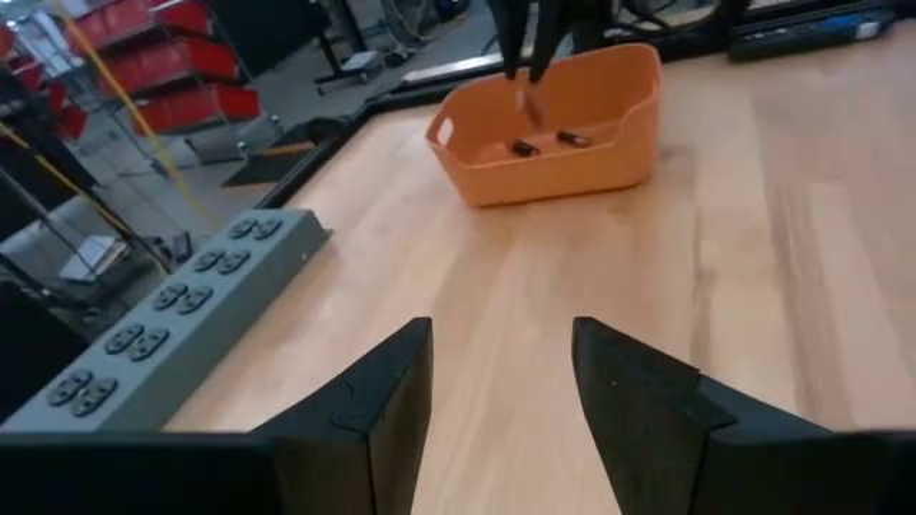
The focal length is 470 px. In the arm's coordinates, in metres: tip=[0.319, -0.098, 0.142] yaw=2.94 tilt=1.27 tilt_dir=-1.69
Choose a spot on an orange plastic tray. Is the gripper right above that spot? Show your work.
Orange plastic tray: at (596, 93)
Where the gripper would land: below the image
Gap right in the image: about 0.098 m
Gap up in the image: about 0.379 m
Image right, in the arm's axes = (cos(yaw), sin(yaw)) = (cos(2.94), sin(2.94)) = (-0.980, 0.200)
Image up, in the arm's axes = (-sin(yaw), cos(yaw)) = (-0.200, -0.980)
Move = gap right * image right + gap up * image up = 0.098 * (-0.980, 0.200) + 0.379 * (-0.200, -0.980) = (-0.172, -0.352) m
Goal = tip + move = (0.319, -0.098) + (-0.172, -0.352) = (0.147, -0.450) m
Length of the move = sqrt((-0.172)^2 + (-0.352)^2) = 0.392 m
Lined up (within 0.02 m)? 0.392 >= 0.02, so no
